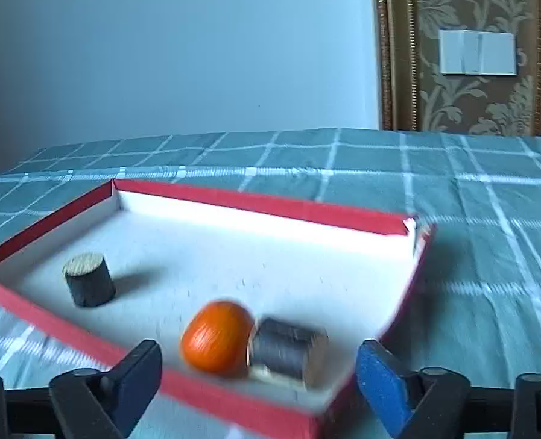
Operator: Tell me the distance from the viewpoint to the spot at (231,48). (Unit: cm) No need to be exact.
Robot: It's 85 cm away.
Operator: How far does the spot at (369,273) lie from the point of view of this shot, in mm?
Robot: I'd say 321 mm.
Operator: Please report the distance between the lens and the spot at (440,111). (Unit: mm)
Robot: That's 842 mm.
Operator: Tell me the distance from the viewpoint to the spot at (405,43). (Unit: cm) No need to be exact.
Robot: Depth: 78 cm.
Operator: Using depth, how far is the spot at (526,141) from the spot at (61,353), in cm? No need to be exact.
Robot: It comes to 62 cm.
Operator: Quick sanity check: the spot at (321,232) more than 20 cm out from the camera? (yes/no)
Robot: yes
